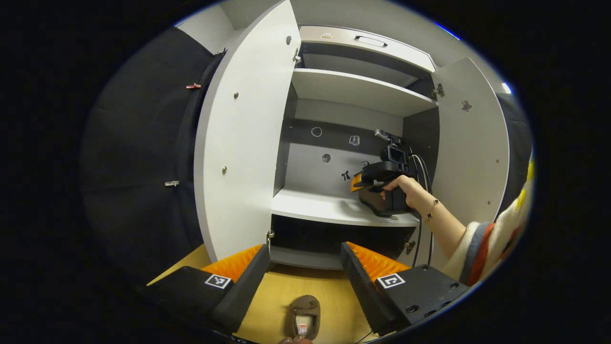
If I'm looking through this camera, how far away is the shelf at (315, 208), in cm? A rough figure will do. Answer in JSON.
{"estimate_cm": 45}
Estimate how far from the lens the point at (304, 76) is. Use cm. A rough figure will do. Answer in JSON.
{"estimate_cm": 39}
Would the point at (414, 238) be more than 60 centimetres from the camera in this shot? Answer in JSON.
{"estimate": false}
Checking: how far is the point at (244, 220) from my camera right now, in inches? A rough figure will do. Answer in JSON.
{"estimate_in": 10}
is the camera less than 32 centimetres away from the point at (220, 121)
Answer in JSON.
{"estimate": true}
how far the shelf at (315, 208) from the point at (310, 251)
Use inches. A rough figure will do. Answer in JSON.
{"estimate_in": 7}
